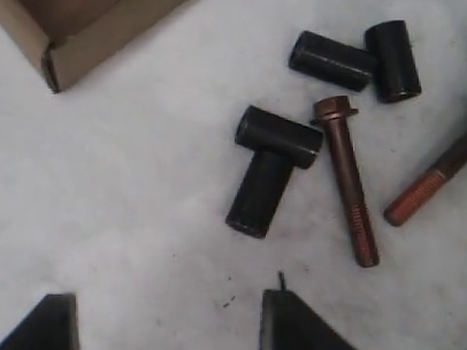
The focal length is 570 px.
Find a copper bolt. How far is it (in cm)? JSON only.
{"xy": [332, 111], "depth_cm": 21.8}
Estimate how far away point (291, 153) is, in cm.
21.2
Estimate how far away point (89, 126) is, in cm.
21.8
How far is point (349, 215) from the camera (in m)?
0.220
